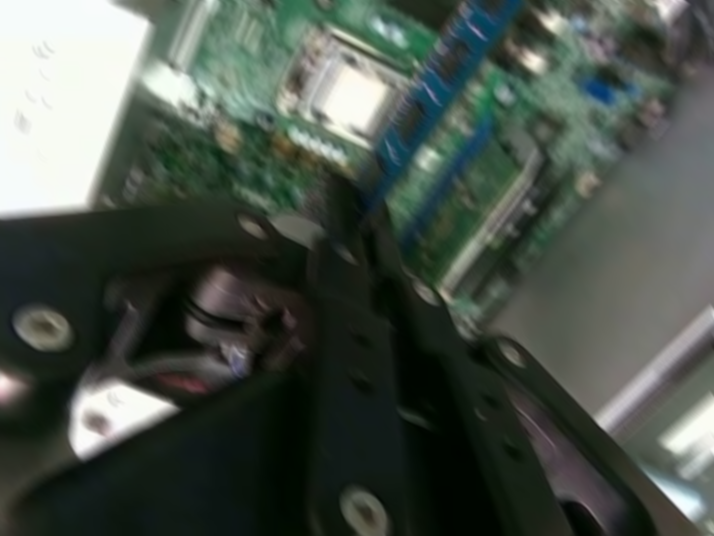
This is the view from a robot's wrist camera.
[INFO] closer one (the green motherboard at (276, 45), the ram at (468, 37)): the ram
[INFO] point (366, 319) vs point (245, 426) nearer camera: point (245, 426)
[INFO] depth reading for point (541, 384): 12.0 centimetres
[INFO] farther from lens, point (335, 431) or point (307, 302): point (307, 302)
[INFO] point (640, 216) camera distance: 34.2 centimetres
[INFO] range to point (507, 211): 31.1 centimetres
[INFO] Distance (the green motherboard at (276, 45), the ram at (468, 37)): 20.9 centimetres
